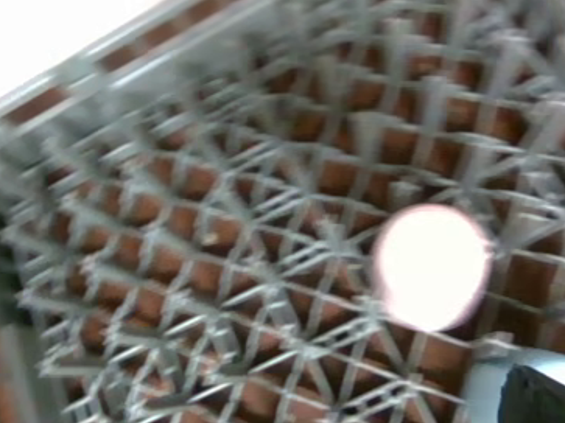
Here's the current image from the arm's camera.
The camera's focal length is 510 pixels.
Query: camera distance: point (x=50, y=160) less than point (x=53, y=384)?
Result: Nope
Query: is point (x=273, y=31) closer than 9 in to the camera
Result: Nope
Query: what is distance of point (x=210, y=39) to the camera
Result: The depth is 16.6 in.
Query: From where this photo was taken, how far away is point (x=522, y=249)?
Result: I'd say 14.7 in.
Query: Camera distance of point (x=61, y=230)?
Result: Roughly 17.7 in from the viewpoint.
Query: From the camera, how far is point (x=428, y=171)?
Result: 15.5 in from the camera.
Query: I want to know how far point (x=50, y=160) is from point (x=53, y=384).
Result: They're about 8.0 in apart.
